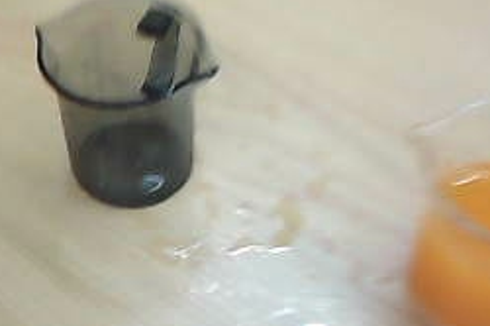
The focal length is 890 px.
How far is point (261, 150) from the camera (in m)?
0.348
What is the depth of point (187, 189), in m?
0.339
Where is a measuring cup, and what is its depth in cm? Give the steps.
Pixel: (122, 57)
Opposite edges: (64, 120), (215, 71)
Size in pixels = √((215 − 64)² + (120 − 71)²) = 159 px
Physical size ≈ 5.7 cm
Depth = focal length × physical size / size in pixels = 890 × 5.7 / 159 = 31.9 cm
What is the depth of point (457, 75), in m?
0.365
